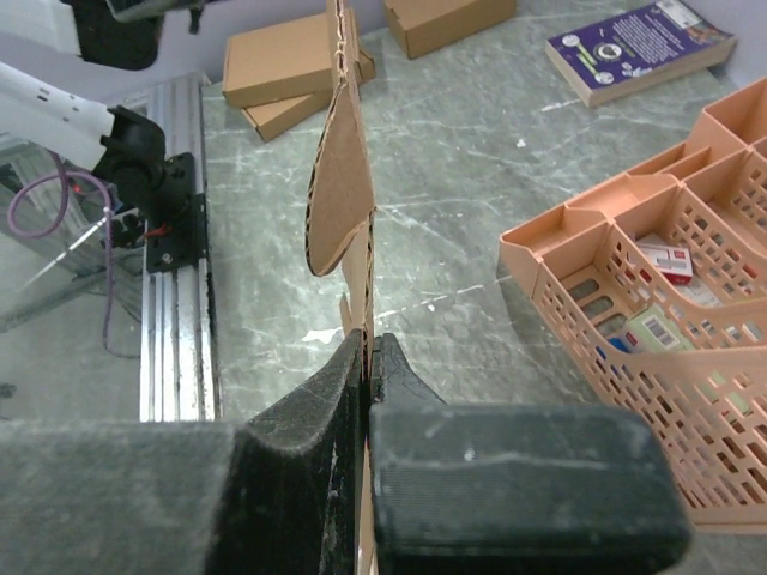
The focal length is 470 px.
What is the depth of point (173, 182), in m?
0.632
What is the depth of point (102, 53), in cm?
40.4
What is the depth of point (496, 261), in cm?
54.6
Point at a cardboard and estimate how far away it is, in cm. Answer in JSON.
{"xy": [422, 24], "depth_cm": 68.6}
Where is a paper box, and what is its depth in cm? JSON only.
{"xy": [278, 62], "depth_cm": 67.9}
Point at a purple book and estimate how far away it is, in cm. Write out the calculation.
Position in the image: (618, 48)
Opposite edges: (570, 66), (703, 20)
Apparent size = √((703 − 570)² + (66 − 20)²) = 141 px
Actual size ≈ 19.1 cm
Distance = focal length × actual size ÷ apparent size = 470 × 19.1 ÷ 141 = 63.7 cm
